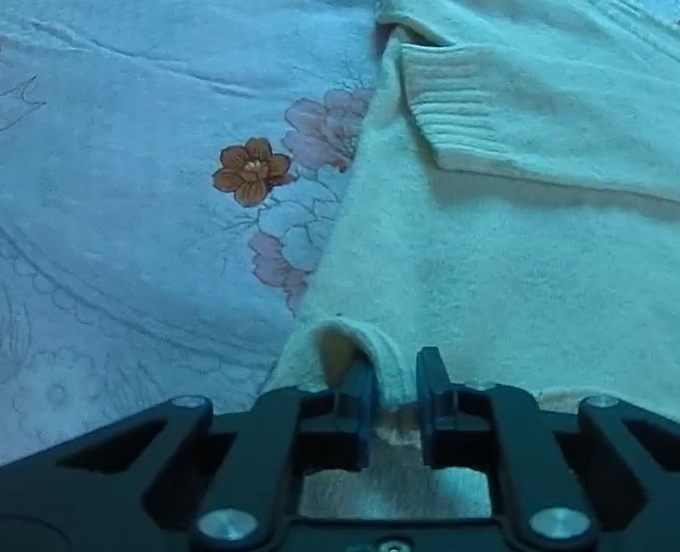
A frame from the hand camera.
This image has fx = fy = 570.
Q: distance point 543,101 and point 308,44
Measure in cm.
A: 12.2
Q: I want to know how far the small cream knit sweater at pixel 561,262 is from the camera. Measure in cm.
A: 21.5
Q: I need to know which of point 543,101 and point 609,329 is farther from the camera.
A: point 543,101
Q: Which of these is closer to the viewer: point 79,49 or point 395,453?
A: point 395,453
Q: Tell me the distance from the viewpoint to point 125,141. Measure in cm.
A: 21.3
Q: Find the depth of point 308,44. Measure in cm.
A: 26.9
